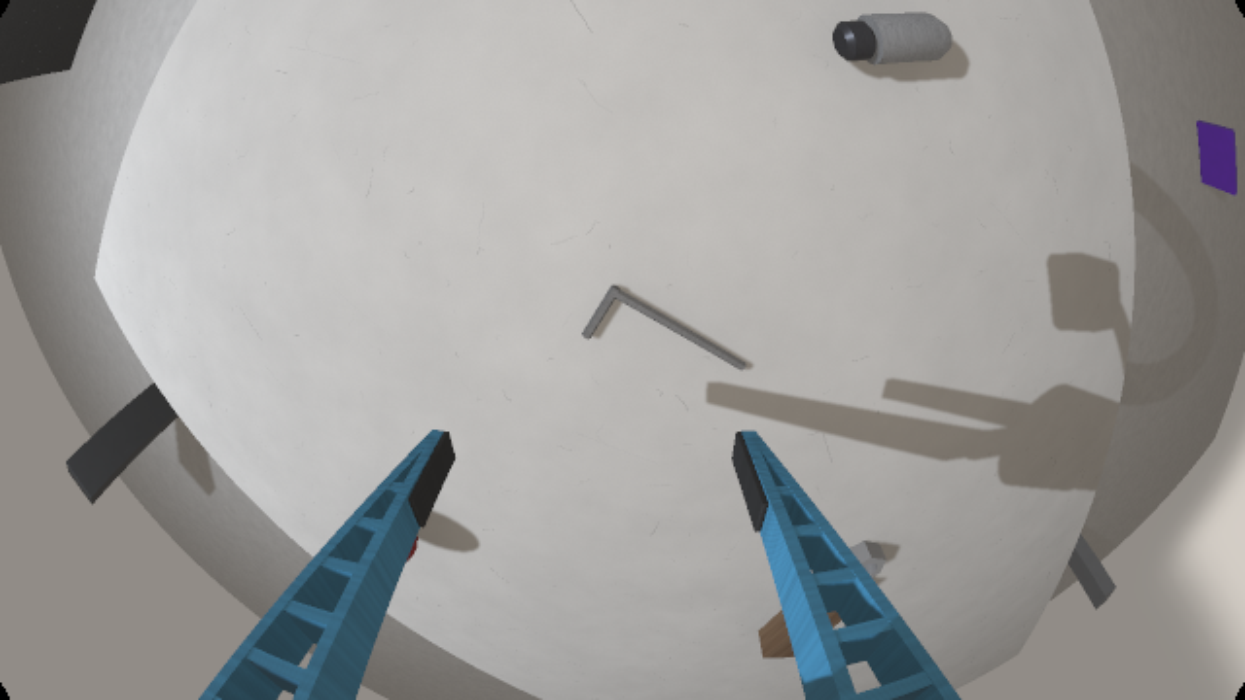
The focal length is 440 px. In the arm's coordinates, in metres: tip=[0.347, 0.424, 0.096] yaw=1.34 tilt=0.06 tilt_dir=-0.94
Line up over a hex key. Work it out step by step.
Hex key: at (660, 319)
Spot straight below the gripper: (605, 341)
Error right in the picture ≈ 0.025 m
Error up in the picture ≈ 0.013 m
Picture right, in the arm's axes = (cos(yaw), sin(yaw)) = (cos(1.34), sin(1.34)) = (0.229, 0.973)
Picture up, in the arm's axes = (-sin(yaw), cos(yaw)) = (-0.973, 0.229)
Move = error right * picture right + error up * picture up = 0.025 * (0.229, 0.973) + 0.013 * (-0.973, 0.229) = (-0.007, 0.027) m
New position = tip + move = (0.347, 0.424) + (-0.007, 0.027) = (0.340, 0.451) m
Length of the move = sqrt((-0.007)^2 + 0.027^2) = 0.028 m
Lined up before the move (within 0.02 m)? 0.028 >= 0.02, so no
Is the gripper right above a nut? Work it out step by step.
Nut: at (870, 555)
Spot straight below the gripper: (605, 341)
Error right in the picture ≈ 0.188 m
Error up in the picture ≈ -0.162 m
Picture right, in the arm's axes = (cos(yaw), sin(yaw)) = (cos(1.34), sin(1.34)) = (0.229, 0.973)
Picture up, in the arm's axes = (-sin(yaw), cos(yaw)) = (-0.973, 0.229)
Move = error right * picture right + error up * picture up = 0.188 * (0.229, 0.973) + (-0.162) * (-0.973, 0.229) = (0.201, 0.146) m
New position = tip + move = (0.347, 0.424) + (0.201, 0.146) = (0.548, 0.570) m
Length of the move = sqrt(0.201^2 + 0.146^2) = 0.248 m
Lined up (within 0.02 m)? 0.248 >= 0.02, so no
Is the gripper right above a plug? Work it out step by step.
Plug: at (891, 37)
Spot straight below the gripper: (605, 341)
Error right in the picture ≈ 0.110 m
Error up in the picture ≈ 0.142 m
Picture right, in the arm's axes = (cos(yaw), sin(yaw)) = (cos(1.34), sin(1.34)) = (0.229, 0.973)
Picture up, in the arm's axes = (-sin(yaw), cos(yaw)) = (-0.973, 0.229)
Move = error right * picture right + error up * picture up = 0.110 * (0.229, 0.973) + 0.142 * (-0.973, 0.229) = (-0.113, 0.140) m
New position = tip + move = (0.347, 0.424) + (-0.113, 0.140) = (0.234, 0.564) m
Length of the move = sqrt((-0.113)^2 + 0.140^2) = 0.180 m
Lined up (within 0.02 m)? 0.180 >= 0.02, so no
